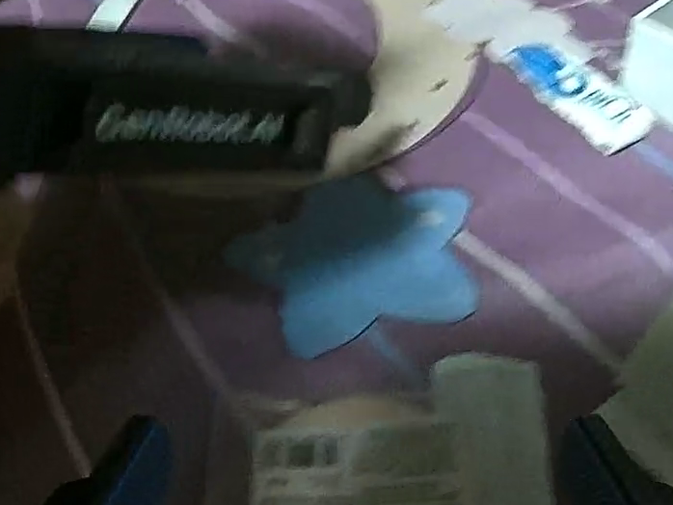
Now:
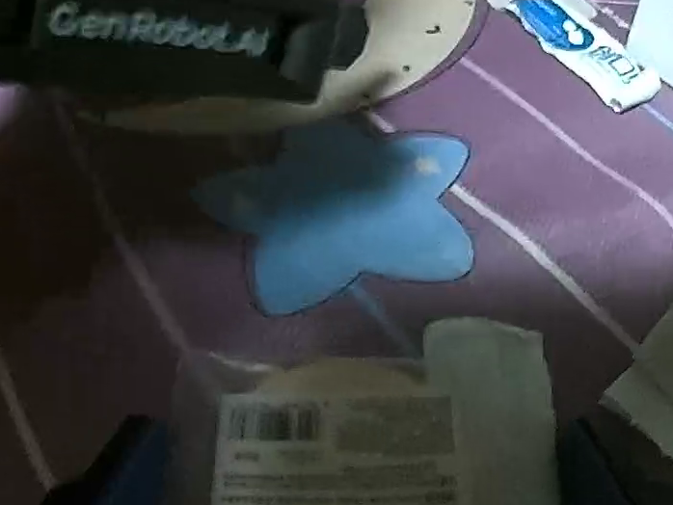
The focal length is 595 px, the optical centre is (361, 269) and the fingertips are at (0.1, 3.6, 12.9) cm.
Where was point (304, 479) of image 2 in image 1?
[328, 499]
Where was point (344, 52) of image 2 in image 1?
[351, 122]
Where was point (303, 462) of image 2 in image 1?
[327, 484]
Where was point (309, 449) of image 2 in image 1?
[331, 473]
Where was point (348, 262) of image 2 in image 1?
[365, 308]
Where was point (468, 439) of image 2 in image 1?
[470, 460]
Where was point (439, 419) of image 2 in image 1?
[444, 443]
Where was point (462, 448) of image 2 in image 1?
[464, 467]
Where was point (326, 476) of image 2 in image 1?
[347, 496]
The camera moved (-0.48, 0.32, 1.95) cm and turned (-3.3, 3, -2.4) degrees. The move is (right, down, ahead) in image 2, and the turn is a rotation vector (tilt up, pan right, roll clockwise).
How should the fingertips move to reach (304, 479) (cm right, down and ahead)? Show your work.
Same point in image 1: (328, 499)
Lens distortion: too large to triangulate
Depth ≈ 11.0 cm
Right of the camera ≈ -1.1 cm
Down from the camera ≈ 4.1 cm
From the fingertips = (right, down, depth) - fingertips = (-1.1, 4.1, 11.0) - (0.1, 3.6, 12.9) = (-1.2, 0.5, -1.9) cm
Would closing now pinch that exact spot? yes
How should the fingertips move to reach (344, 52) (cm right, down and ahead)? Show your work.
Same point in image 1: (351, 122)
Lens distortion: too large to triangulate
Depth ≈ 14.7 cm
Right of the camera ≈ -0.4 cm
Down from the camera ≈ -5.6 cm
From the fingertips = (right, down, depth) - fingertips = (-0.4, -5.6, 14.7) - (0.1, 3.6, 12.9) = (-0.5, -9.2, 1.8) cm
Would closing now pinch that exact spot? no
